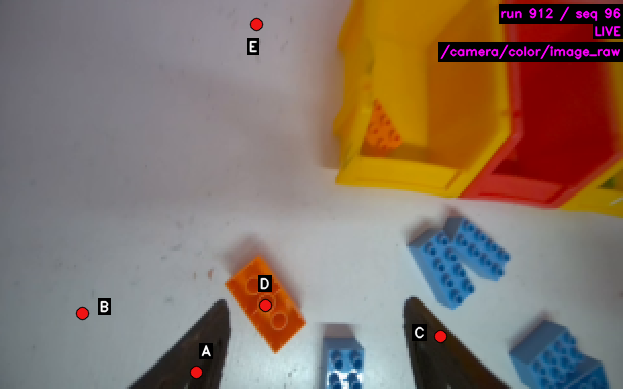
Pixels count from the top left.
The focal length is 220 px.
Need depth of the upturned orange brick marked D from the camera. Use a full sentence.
Seen from the camera, the upturned orange brick marked D lies at a depth of 174 millimetres.
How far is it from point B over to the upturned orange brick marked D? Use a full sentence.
A string stretched from point B to the upturned orange brick marked D would measure 136 millimetres.
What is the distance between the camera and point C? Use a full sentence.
The camera's distance to point C comes out to 70 millimetres.
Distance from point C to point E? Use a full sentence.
The actual distance between point E and point C is close to 269 millimetres.
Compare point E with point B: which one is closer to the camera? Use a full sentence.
When point E and point B are compared by distance to the camera, the closer is point B.
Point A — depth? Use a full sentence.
The camera sees point A at a depth of 76 millimetres.
